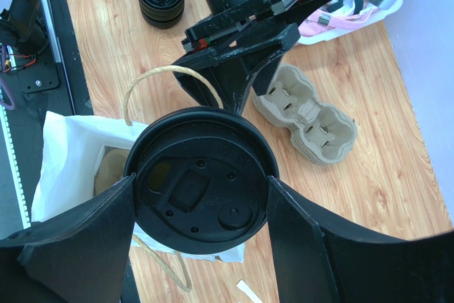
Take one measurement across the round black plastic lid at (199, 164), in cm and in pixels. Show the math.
True span ≈ 8.3 cm
Endpoints: (185, 108), (221, 251)
Apparent span = √((221 - 185)² + (251 - 108)²) = 147 px
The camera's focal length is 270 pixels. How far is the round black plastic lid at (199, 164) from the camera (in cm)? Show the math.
Distance = focal length · true span / apparent span = 270 · 8.3 / 147 = 15.2 cm
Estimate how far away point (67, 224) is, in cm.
8.2
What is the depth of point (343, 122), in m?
0.524
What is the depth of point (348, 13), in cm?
53.9
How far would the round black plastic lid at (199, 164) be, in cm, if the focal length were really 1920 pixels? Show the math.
Distance = focal length · true span / apparent span = 1920 · 8.3 / 147 = 108.4 cm
